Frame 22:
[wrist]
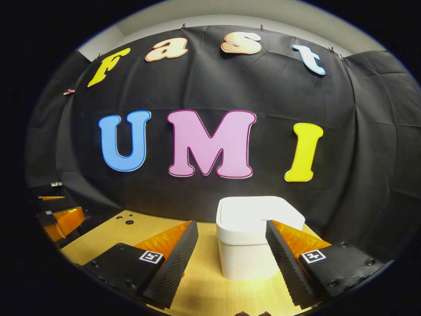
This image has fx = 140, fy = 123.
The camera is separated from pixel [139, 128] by 21.4 inches.
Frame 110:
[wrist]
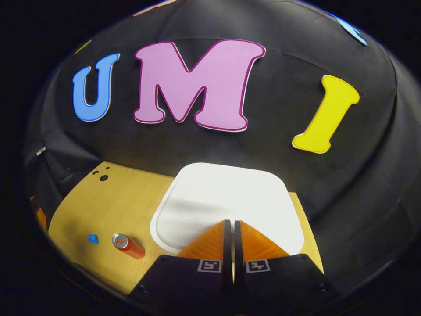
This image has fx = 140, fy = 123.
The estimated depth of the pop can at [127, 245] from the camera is 9.3 inches.
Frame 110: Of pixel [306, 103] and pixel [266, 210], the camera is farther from pixel [306, 103].
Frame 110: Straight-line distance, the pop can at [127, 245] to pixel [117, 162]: 21.4 inches.
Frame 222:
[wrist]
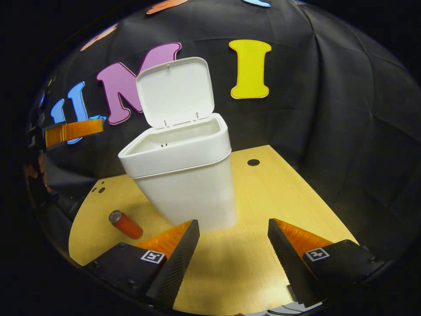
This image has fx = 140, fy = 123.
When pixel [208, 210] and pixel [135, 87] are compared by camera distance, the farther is pixel [135, 87].
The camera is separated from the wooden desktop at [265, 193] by 16.8 inches.
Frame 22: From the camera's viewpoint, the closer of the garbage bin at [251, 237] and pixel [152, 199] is the garbage bin at [251, 237].
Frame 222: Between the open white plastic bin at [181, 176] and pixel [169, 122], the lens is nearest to the open white plastic bin at [181, 176].
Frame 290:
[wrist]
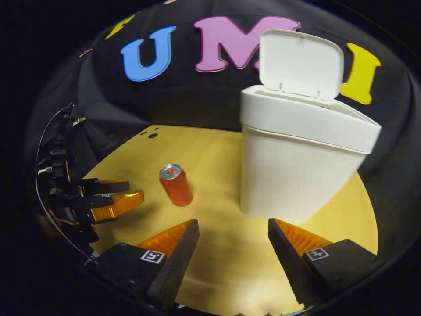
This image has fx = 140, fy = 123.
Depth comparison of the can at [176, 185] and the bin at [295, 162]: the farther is the can.
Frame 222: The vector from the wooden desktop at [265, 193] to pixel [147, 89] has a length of 19.8 inches.
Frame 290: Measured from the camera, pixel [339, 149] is 4.6 inches away.
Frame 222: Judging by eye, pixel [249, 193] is 17.6 inches from the camera.
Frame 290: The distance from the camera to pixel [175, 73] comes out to 18.1 inches.
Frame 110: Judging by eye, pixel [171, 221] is 6.5 inches from the camera.
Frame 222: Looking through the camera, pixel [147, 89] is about 12.0 inches away.
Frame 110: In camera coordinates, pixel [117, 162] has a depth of 25.4 inches.
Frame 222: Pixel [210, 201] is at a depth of 10.6 inches.
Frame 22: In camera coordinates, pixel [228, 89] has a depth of 19.7 inches.
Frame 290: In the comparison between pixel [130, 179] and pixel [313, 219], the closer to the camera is pixel [313, 219].
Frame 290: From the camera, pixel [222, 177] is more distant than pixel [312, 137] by 11.9 inches.
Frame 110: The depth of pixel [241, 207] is 7.9 inches.
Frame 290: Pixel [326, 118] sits 4.2 inches from the camera.
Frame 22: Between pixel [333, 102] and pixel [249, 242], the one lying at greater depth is pixel [333, 102].
